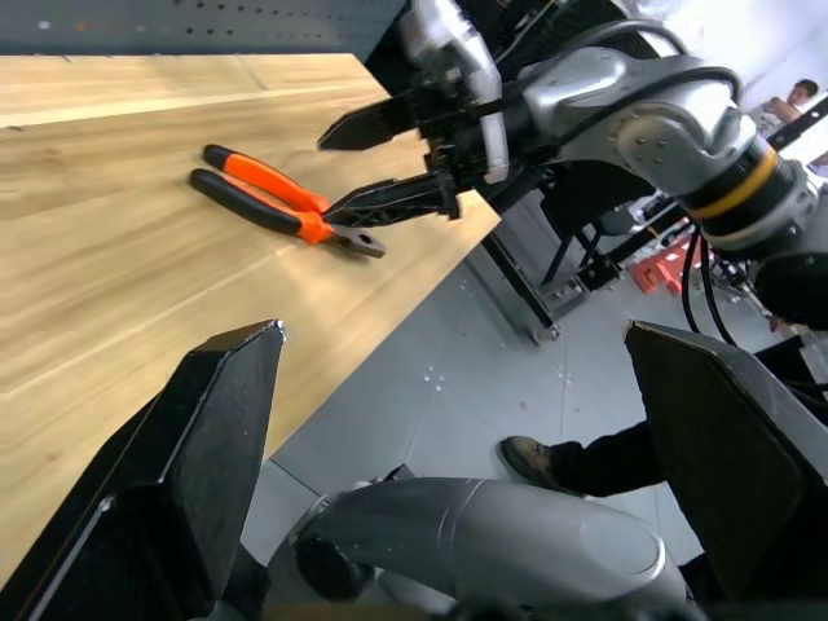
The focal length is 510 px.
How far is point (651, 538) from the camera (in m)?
0.361
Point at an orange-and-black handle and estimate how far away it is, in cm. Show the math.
Position in the image: (223, 158)
Edges: (206, 147), (324, 210)
Size in the image = √((324 − 206)² + (210 − 147)²) = 134 px
Real size ≈ 9.3 cm
Distance from the camera = focal length × real size ÷ size in the image = 510 × 9.3 ÷ 134 = 35.4 cm
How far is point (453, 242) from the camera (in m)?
0.505
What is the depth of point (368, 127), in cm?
34.7
